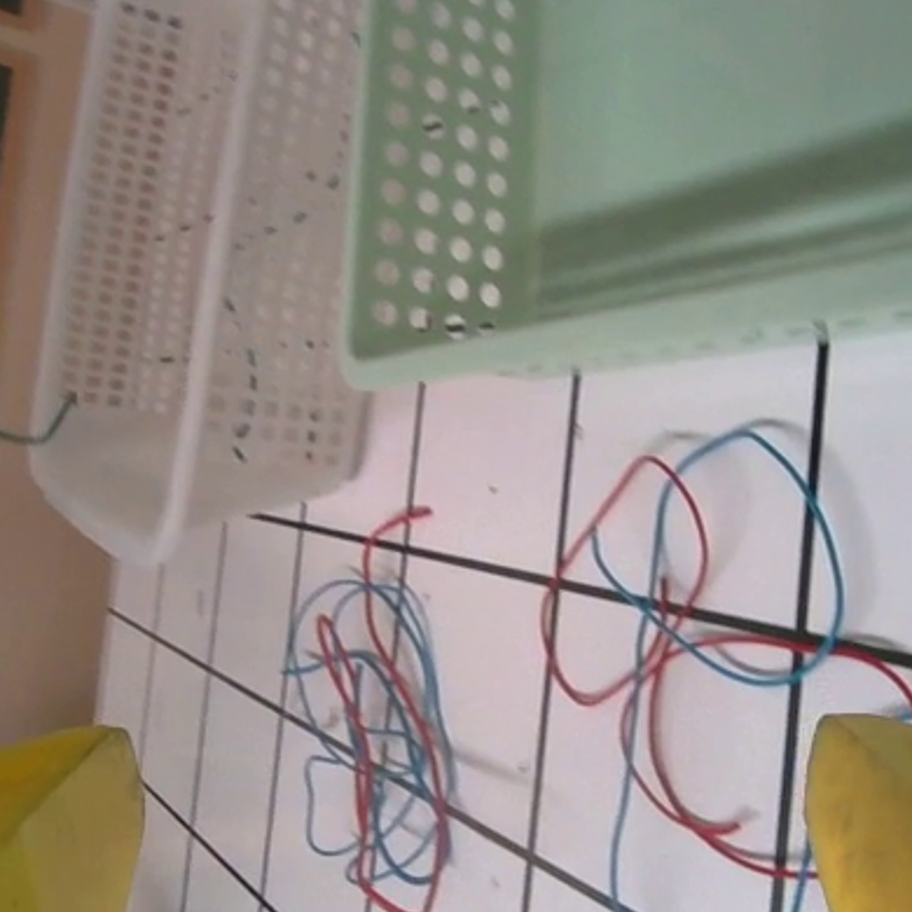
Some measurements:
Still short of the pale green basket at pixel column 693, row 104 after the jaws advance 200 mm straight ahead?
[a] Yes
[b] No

a

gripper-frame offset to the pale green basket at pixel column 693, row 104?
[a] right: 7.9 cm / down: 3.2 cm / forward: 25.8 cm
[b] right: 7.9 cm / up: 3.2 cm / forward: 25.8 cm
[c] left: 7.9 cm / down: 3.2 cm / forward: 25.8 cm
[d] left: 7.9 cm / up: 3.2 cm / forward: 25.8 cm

b

